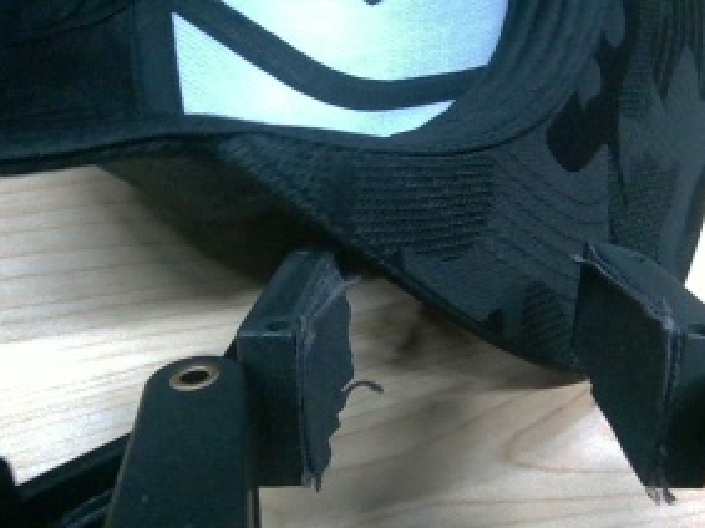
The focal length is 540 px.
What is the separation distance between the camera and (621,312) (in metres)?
0.082

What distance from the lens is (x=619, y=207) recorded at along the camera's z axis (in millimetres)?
149

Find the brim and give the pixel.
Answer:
[584,128]

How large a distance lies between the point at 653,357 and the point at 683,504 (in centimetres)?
7.7

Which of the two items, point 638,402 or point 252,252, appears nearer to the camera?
point 638,402

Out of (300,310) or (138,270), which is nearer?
(300,310)

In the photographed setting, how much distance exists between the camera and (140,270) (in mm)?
166

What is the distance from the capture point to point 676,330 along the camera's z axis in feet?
0.226

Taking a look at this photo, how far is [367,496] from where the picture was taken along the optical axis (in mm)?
129

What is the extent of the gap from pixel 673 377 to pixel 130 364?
0.130 meters

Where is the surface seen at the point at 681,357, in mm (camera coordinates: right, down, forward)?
(45, 13, 69)

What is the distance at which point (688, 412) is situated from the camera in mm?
71

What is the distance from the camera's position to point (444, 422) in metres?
0.138

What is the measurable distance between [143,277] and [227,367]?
102 millimetres

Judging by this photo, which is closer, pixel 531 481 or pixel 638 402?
pixel 638 402

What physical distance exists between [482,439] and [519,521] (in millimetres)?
21

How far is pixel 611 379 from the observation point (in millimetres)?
86

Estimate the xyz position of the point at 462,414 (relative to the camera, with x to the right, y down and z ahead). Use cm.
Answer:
(2.9, 3.9, 13.9)
